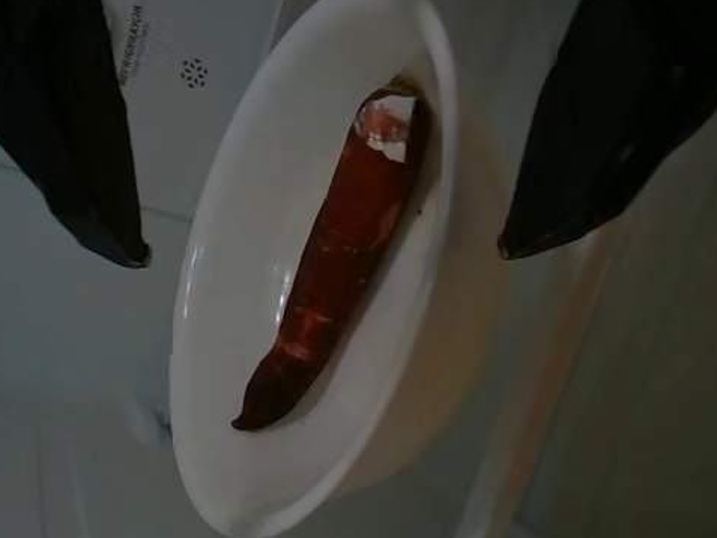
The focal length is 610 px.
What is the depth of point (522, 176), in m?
0.097
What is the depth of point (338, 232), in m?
0.189
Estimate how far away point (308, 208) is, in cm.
23.3
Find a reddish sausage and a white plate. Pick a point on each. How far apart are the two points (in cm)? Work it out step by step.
Reddish sausage: pixel (331, 263), depth ≈ 19.2 cm
White plate: pixel (241, 466), depth ≈ 20.7 cm
Gap across the image ≈ 7.3 cm
Depth gap = 20.7 - 19.2 = 1.5 cm
Total distance = sqrt(gap across the image^2 + depth gap^2) = sqrt(7.3^2 + 1.5^2) = 7.5 cm
